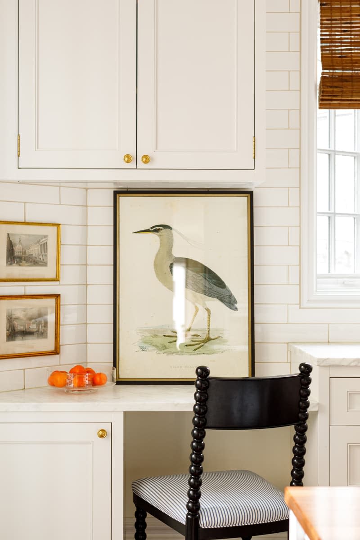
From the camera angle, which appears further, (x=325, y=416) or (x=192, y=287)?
(x=192, y=287)

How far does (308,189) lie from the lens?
96.9 inches

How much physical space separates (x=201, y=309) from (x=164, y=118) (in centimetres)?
87

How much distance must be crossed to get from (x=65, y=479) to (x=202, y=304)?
933 millimetres

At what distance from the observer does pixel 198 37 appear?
2.04 metres

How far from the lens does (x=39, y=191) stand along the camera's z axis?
2254 millimetres

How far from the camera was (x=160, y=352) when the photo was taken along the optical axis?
235 centimetres

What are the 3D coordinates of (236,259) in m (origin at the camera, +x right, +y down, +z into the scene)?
(0.26, -0.05, 2.38)

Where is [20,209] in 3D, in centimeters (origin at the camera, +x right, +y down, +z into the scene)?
(-68, -26, 221)

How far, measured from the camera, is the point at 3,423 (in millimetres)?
1921

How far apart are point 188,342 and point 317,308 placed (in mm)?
647

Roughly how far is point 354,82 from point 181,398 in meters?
1.69

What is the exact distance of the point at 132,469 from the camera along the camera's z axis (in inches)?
95.6

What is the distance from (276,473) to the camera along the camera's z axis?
96.8 inches

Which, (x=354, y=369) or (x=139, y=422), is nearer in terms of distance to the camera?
(x=354, y=369)

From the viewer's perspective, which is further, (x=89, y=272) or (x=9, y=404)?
(x=89, y=272)

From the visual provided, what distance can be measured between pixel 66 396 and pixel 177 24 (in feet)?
5.03

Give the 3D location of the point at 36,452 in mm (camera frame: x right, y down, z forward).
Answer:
(-533, 680, 1920)

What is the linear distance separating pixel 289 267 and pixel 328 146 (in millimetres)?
686

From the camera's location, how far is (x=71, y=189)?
236cm

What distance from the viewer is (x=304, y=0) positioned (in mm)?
2443
